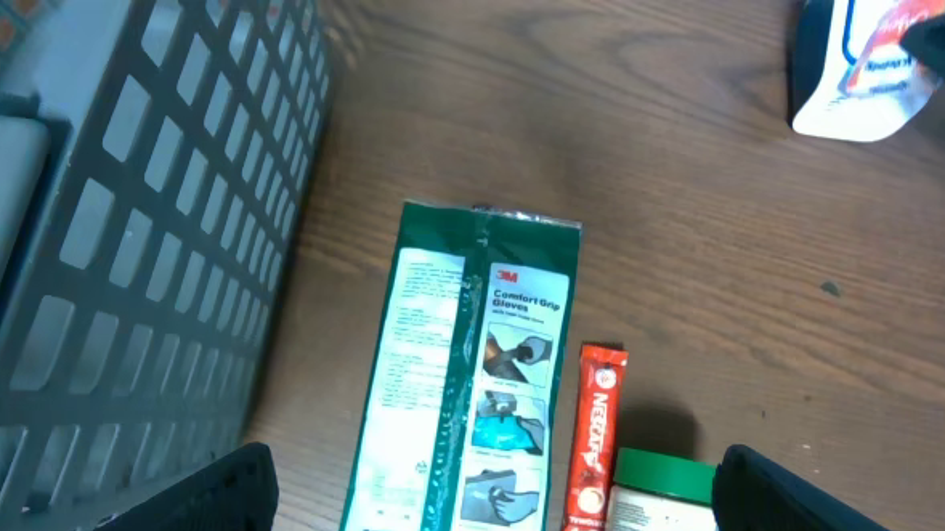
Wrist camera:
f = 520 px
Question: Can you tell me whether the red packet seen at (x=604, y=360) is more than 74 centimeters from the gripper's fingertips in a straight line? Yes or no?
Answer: No.

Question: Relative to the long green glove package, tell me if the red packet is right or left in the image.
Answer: Right.

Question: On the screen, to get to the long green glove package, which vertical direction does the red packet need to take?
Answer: Down.

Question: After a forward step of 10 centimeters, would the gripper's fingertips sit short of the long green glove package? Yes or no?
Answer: Yes.

